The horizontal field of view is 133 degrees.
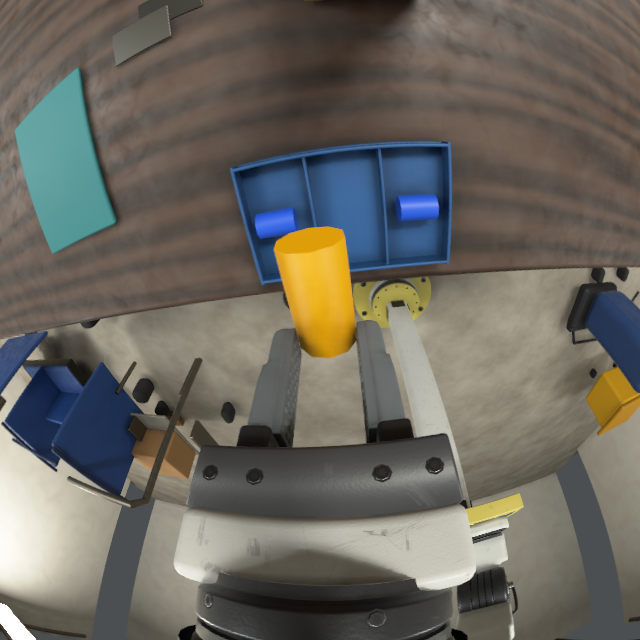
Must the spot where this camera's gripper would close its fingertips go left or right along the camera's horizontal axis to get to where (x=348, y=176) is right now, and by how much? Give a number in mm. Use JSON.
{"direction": "right", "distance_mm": 26}

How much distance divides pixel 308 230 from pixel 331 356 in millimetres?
55

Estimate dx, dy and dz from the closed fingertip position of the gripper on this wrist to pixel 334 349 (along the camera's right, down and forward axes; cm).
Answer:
(0.3, 0.4, -1.1)

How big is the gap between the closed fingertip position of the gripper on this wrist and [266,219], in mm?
182

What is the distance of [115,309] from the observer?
1.216ft

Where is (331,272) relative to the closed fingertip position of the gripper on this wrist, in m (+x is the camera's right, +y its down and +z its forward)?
(0.000, -0.025, -0.032)

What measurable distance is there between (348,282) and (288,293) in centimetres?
2.4

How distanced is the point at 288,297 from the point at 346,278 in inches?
0.97

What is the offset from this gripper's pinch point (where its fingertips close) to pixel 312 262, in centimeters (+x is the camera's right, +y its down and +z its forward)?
(-0.6, -2.8, -3.7)

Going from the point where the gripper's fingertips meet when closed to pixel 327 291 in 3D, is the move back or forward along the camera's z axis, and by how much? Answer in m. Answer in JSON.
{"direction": "back", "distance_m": 0.028}

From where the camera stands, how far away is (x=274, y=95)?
20.8 cm

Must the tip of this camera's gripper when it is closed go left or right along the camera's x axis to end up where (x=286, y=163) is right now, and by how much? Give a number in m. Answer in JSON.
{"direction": "left", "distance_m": 0.038}

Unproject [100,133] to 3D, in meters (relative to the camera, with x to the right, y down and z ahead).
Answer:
(-0.272, -0.231, 0.208)

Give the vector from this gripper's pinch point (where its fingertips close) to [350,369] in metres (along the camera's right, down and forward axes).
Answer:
(0.170, 0.274, 1.425)

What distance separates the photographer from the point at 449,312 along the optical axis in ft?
4.266

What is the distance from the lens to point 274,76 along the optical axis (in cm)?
19.5

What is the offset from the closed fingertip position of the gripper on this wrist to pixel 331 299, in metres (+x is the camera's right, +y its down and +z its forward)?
(0.001, -0.016, -0.026)

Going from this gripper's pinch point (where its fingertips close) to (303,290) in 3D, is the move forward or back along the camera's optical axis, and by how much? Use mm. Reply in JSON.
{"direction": "back", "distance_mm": 29}

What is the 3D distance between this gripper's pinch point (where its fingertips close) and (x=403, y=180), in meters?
0.216

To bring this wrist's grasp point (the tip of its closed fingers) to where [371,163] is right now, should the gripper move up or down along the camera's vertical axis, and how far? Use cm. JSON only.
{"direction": "up", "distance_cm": 16.8}
